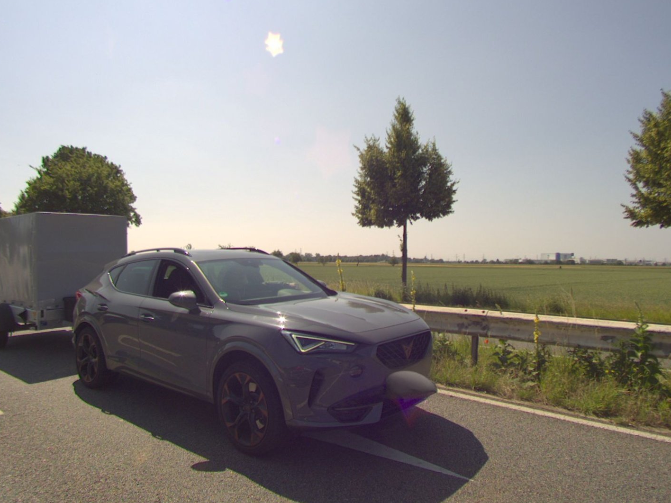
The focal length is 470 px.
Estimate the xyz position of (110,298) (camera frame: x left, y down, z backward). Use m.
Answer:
(2.34, 0.47, -4.81)

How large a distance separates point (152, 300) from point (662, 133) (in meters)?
17.3

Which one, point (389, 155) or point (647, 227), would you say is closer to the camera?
point (647, 227)

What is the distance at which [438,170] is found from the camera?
22840mm

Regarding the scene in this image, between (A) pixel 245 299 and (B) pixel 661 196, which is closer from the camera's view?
(A) pixel 245 299

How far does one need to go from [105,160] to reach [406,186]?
39.0 m

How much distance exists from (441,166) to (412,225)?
307cm

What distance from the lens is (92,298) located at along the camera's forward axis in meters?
5.07

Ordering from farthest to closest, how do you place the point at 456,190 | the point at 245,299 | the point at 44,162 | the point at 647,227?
the point at 44,162, the point at 456,190, the point at 647,227, the point at 245,299

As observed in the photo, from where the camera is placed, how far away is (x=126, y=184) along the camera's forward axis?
4404 cm

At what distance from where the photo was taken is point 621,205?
1740cm

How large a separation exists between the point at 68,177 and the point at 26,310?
41.2 meters

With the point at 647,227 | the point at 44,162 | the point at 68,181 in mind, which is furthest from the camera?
the point at 44,162

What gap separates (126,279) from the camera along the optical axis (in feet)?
15.9

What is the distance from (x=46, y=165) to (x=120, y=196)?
287 inches

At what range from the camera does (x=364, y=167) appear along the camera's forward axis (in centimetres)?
2369

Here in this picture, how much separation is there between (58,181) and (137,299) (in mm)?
43670

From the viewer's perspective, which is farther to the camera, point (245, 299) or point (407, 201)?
point (407, 201)

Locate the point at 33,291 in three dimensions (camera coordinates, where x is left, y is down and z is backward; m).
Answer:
(4.66, 0.60, -7.08)

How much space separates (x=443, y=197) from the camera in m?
21.9

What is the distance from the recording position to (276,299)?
418 cm

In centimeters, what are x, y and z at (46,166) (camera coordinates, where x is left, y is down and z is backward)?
(2866, -814, -4547)

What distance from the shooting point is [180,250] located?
522 cm
